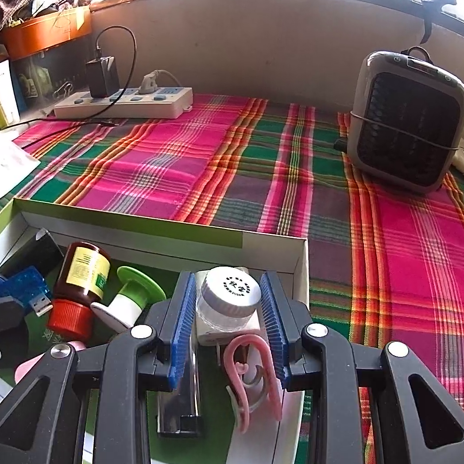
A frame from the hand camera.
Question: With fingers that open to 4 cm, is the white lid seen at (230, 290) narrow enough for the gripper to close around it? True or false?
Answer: True.

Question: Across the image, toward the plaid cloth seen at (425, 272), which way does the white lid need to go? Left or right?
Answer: Right.

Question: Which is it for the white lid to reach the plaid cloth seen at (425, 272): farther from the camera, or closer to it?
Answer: Farther.

